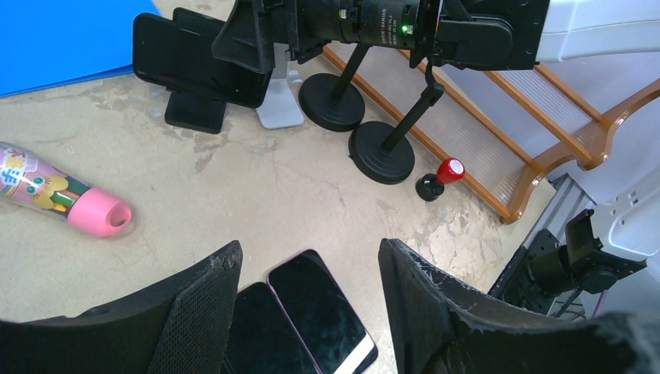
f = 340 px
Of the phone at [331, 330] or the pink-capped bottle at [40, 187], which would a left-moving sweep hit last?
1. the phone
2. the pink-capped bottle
2
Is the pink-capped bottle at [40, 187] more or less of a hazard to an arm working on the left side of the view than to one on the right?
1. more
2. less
1
